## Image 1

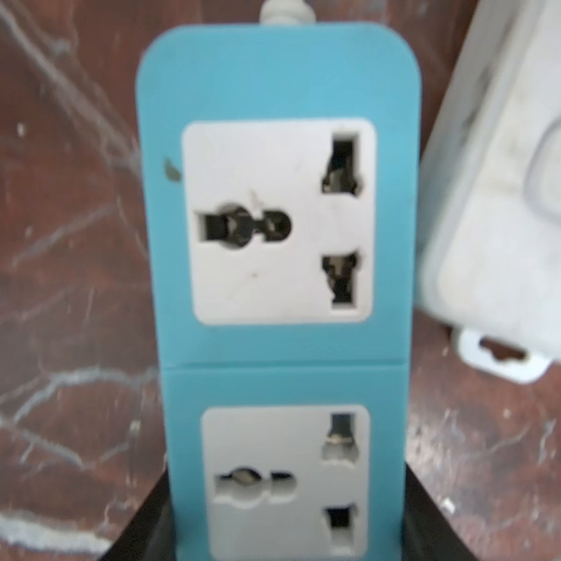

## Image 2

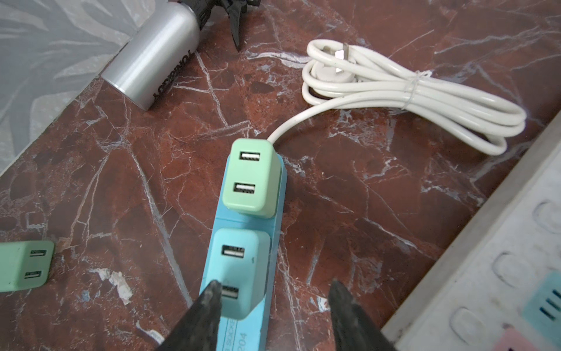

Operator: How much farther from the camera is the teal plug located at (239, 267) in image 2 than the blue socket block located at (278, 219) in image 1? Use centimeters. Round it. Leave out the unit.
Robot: 4
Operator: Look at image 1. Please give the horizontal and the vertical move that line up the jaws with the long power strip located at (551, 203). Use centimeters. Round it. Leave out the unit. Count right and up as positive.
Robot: [5, 7]
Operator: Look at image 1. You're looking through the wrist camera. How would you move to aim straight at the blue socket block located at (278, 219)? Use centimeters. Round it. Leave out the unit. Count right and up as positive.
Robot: [0, 7]
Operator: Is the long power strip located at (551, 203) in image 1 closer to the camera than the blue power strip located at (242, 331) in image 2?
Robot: Yes.
